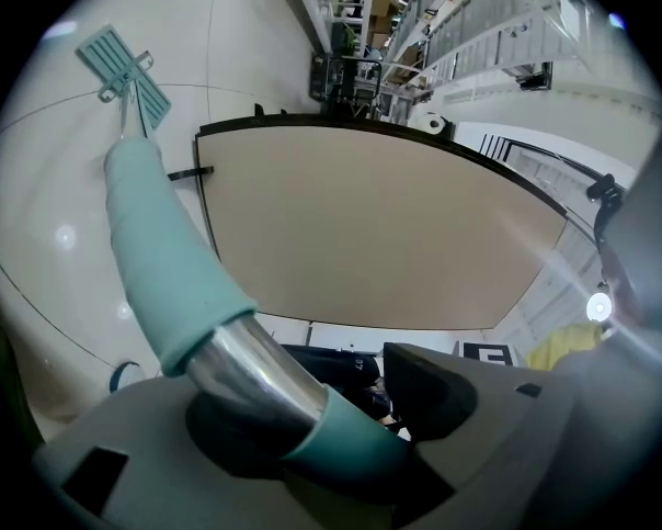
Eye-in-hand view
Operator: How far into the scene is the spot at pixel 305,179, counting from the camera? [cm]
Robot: 49.9 cm.
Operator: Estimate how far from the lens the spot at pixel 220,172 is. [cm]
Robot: 49.8 cm.
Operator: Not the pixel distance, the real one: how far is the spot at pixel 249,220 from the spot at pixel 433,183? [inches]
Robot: 26.4 in.
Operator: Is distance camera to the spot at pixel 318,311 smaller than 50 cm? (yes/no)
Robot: No.
